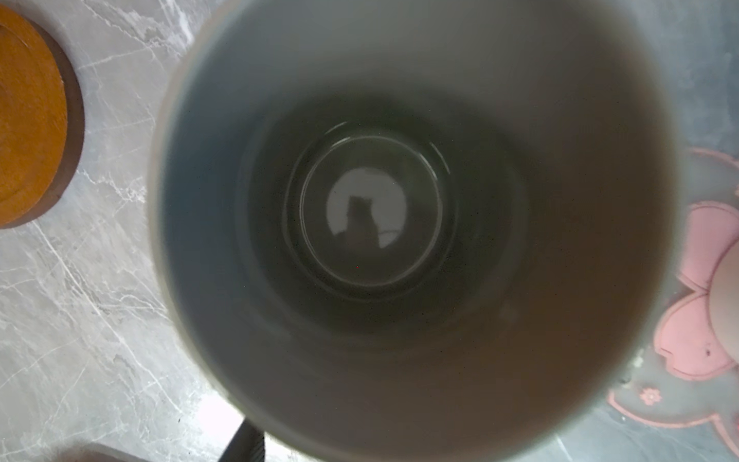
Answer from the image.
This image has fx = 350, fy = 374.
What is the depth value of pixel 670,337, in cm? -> It's 18.2cm away.
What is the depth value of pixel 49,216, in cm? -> It's 16.5cm away.
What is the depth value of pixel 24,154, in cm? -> It's 15.5cm away.
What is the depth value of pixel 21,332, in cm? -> It's 16.7cm away.
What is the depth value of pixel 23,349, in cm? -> It's 16.8cm away.
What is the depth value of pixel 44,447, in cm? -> It's 17.1cm away.
